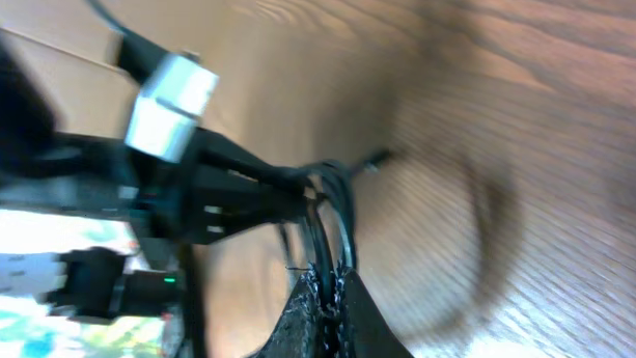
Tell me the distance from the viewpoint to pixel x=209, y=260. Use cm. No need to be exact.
About 47 cm
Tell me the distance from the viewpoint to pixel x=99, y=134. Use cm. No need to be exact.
About 87 cm
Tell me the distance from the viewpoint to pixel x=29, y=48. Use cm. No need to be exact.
About 73 cm
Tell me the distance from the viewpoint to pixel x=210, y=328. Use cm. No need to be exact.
About 41 cm
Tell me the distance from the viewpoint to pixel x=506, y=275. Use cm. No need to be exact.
About 15 cm
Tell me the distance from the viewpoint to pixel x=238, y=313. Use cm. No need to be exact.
About 36 cm
